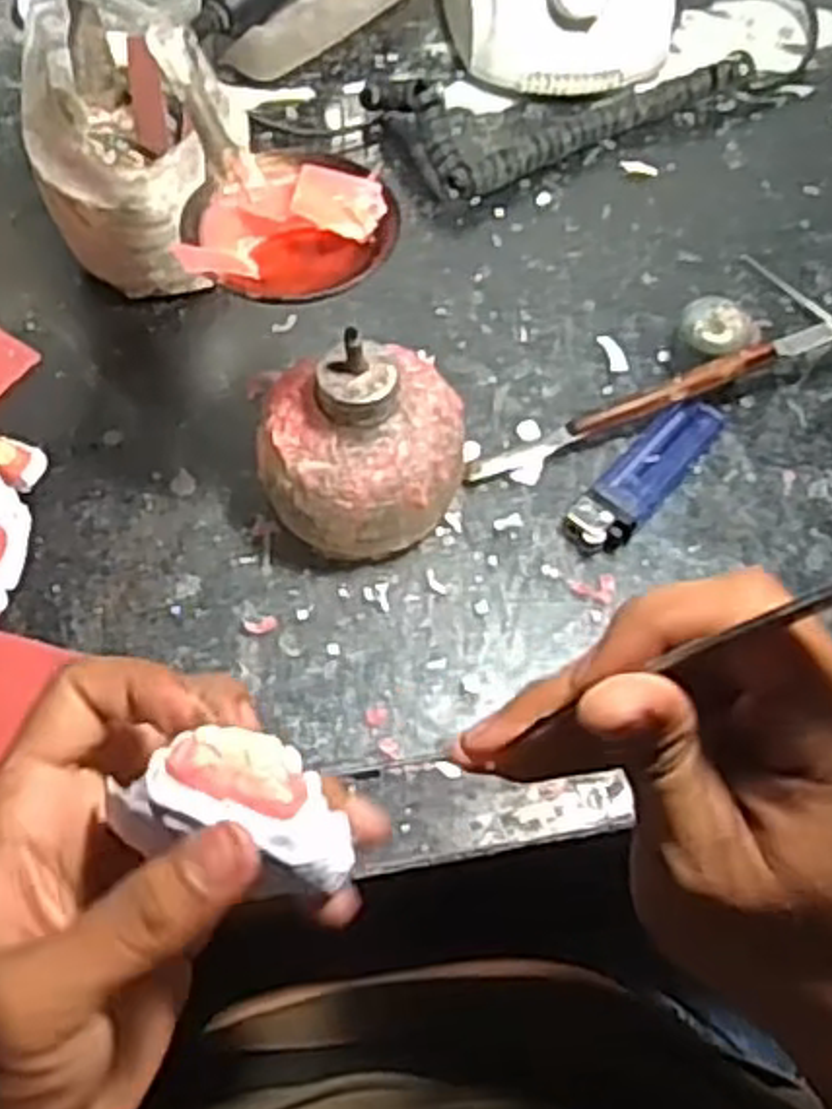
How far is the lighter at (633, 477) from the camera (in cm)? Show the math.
Opposite edges: (710, 405), (577, 547)
Physical size ≈ 7.6 cm
Size in pixels = √((710 - 577)² + (547 - 405)²) = 195 px
Focal length ≈ 1180 px
Distance = focal length × physical size / size in pixels = 1180 × 7.6 / 195 = 46.0 cm
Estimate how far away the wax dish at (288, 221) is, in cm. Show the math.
Opposite edges: (181, 240), (394, 240)
Physical size ≈ 7.2 cm
Size in pixels = 394 - 181 = 213 px
Distance = focal length × physical size / size in pixels = 1180 × 7.2 / 213 = 39.9 cm
